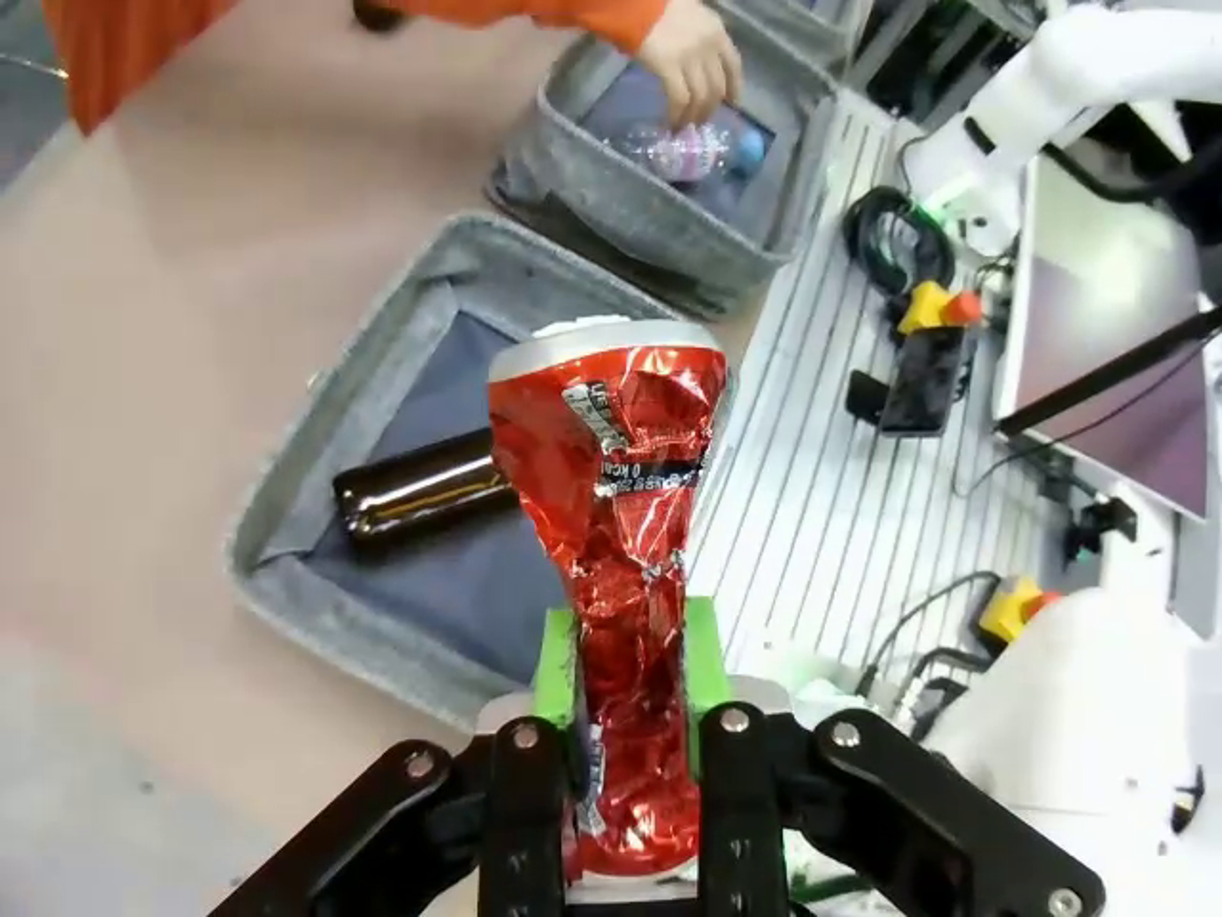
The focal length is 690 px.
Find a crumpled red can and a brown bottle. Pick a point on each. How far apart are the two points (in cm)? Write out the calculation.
Crumpled red can: pixel (615, 461), depth ≈ 13.0 cm
Brown bottle: pixel (422, 488), depth ≈ 39.1 cm
Difference in the image plane ≈ 11.1 cm
Depth difference = 39.1 − 13.0 = 26.1 cm
Distance = √(difference in the image plane² + depth difference²) = √(11.1² + 26.1²) = 28.4 cm
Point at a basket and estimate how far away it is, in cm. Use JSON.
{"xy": [327, 480], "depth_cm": 41.3}
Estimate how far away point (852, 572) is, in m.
0.669
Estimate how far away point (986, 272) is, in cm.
86.3
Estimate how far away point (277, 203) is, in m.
0.461
